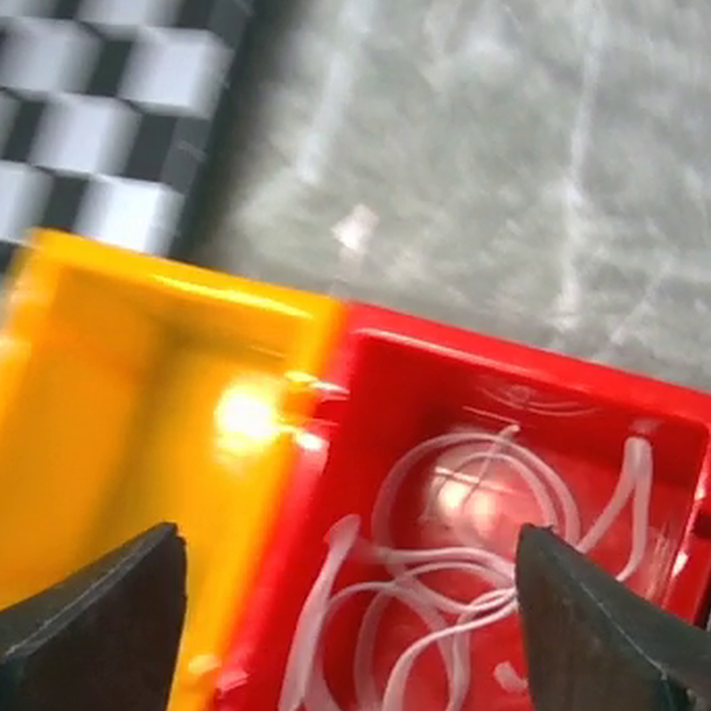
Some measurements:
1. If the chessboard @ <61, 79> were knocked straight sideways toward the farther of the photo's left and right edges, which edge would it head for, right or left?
right
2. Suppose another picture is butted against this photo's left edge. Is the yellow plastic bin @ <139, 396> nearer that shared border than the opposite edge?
yes
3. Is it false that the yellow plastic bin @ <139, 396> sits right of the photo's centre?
yes
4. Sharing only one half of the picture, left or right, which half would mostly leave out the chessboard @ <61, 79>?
right
